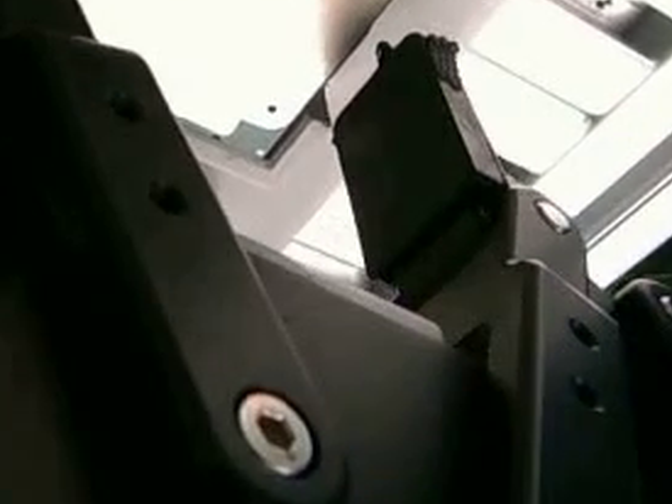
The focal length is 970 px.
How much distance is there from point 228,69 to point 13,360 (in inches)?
3.44

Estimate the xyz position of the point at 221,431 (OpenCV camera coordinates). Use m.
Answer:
(-0.008, 0.012, 0.066)

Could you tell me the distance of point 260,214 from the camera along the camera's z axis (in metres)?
0.195

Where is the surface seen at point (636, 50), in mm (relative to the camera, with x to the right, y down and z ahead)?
(55, -38, 189)

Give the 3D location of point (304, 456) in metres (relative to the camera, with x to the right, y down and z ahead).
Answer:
(-0.002, 0.014, 0.070)

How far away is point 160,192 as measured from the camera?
0.273ft

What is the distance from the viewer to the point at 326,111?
0.167m

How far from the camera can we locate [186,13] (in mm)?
143

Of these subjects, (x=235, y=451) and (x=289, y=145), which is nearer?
(x=235, y=451)

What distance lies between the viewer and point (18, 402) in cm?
7.0

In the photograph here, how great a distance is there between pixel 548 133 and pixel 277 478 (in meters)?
0.145

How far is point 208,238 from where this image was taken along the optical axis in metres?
0.082

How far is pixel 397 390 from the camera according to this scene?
92 mm

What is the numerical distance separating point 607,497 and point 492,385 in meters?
0.017

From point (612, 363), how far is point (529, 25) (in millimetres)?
90

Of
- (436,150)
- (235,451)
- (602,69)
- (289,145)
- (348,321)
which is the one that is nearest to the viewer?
(235,451)

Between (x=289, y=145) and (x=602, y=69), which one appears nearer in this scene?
(x=289, y=145)

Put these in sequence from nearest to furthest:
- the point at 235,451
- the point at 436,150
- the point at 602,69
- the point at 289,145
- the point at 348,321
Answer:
the point at 235,451 → the point at 348,321 → the point at 436,150 → the point at 289,145 → the point at 602,69

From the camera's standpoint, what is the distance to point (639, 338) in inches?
4.90

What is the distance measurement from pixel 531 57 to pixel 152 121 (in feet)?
0.366

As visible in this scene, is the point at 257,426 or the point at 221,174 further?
the point at 221,174

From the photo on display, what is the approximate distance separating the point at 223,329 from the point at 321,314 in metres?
0.020

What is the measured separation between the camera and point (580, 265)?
0.419ft
